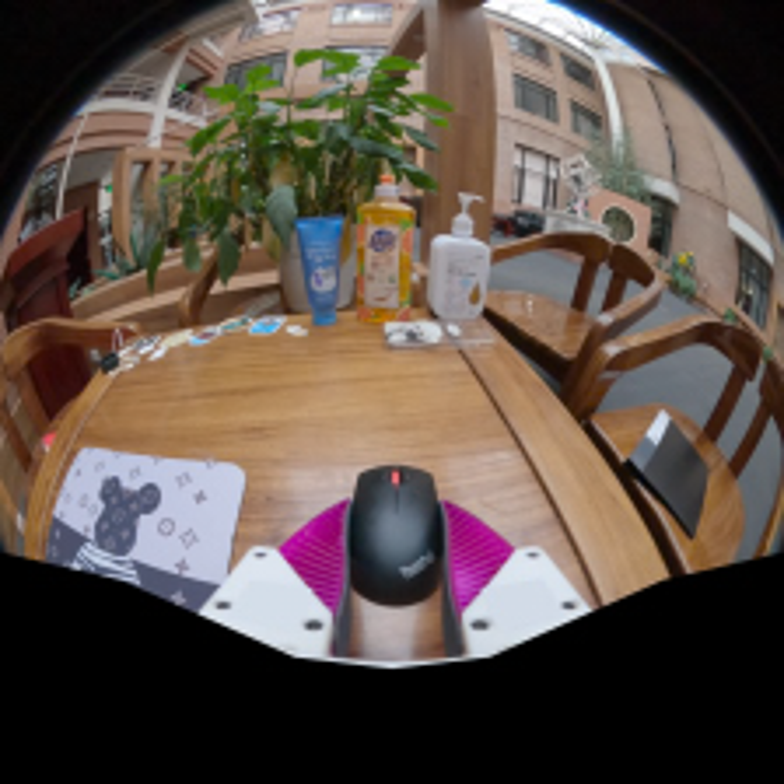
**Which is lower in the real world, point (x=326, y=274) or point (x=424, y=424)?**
It's point (x=424, y=424).

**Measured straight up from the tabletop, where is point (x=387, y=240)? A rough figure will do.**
It's 127 mm up.

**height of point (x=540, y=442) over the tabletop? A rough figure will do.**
It's 0 mm up.

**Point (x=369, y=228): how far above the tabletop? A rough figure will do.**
Its height is 144 mm.

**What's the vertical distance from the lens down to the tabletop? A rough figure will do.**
It's 187 mm up.

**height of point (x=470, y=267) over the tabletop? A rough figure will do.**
Its height is 90 mm.

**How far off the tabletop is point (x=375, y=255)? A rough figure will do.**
It's 105 mm up.

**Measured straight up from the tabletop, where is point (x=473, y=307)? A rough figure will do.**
It's 26 mm up.

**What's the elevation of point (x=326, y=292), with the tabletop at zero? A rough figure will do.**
Its height is 51 mm.

